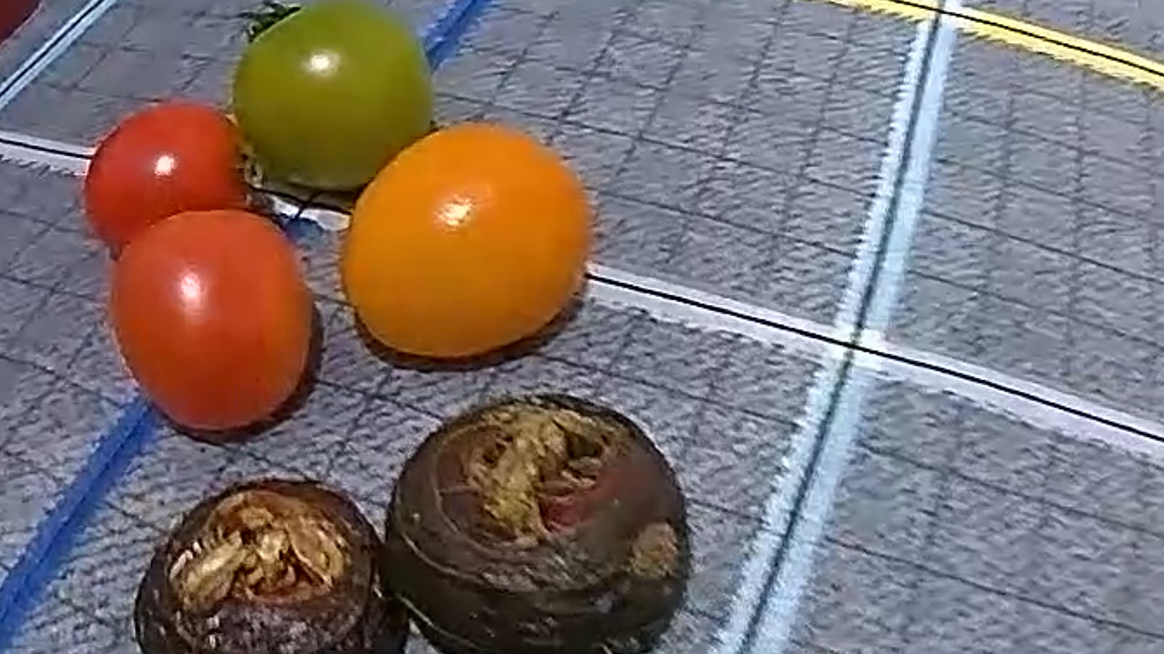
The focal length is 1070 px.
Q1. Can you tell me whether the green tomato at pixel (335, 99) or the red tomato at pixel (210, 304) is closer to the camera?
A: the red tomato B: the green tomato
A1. A

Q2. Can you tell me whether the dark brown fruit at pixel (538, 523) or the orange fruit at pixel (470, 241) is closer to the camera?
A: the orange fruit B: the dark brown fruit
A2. B

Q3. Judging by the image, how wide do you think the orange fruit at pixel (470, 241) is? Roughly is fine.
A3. 4 cm.

